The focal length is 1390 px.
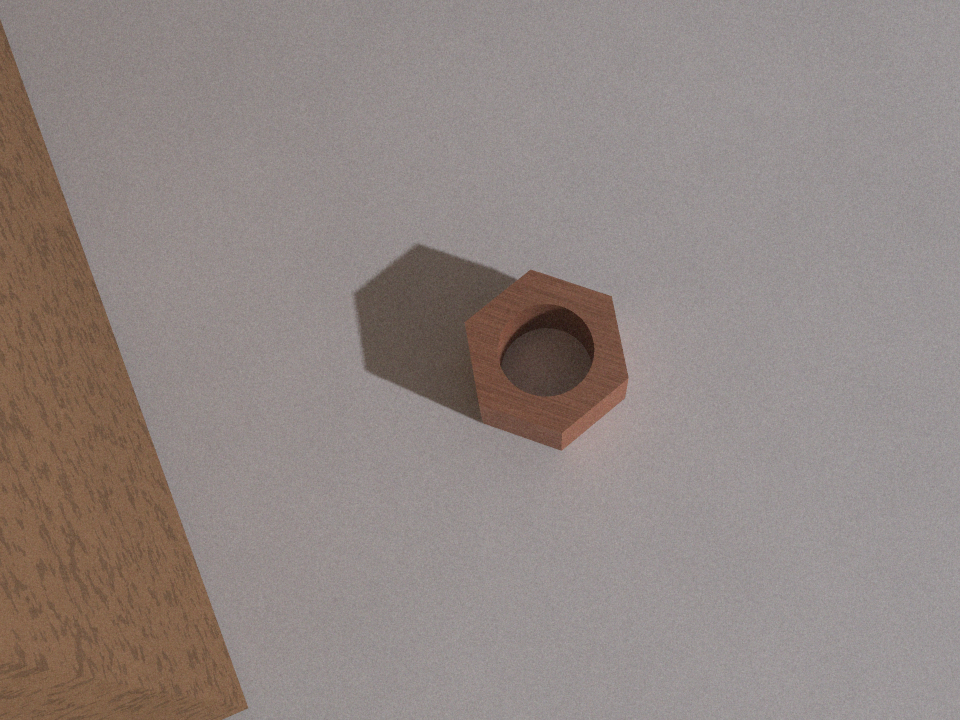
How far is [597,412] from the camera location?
29.9cm

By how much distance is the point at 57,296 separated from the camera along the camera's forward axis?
0.906 feet

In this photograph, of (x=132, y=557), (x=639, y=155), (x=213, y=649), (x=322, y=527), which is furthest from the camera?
(x=639, y=155)

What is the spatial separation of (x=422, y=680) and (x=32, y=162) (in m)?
0.142

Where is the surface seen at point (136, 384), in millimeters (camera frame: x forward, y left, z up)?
(316, 78, -6)

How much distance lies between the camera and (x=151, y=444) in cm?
30.9

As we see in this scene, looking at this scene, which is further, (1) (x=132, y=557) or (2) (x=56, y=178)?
(2) (x=56, y=178)

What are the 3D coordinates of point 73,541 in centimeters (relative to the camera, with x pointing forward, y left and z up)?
(21.4, 6.3, -2.8)

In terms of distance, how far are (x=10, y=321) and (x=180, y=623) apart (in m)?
0.068

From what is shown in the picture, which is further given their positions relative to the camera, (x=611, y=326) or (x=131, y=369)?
(x=131, y=369)

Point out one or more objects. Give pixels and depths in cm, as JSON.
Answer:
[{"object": "nut", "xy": [558, 313], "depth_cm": 30.3}]

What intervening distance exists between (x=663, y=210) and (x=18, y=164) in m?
0.143

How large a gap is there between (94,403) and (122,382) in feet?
0.120

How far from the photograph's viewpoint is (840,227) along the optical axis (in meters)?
0.317

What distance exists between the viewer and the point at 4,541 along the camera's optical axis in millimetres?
182

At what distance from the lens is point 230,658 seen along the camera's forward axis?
0.296 meters

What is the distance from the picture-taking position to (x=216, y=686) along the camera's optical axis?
0.891 ft

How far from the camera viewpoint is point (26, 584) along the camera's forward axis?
0.602 feet
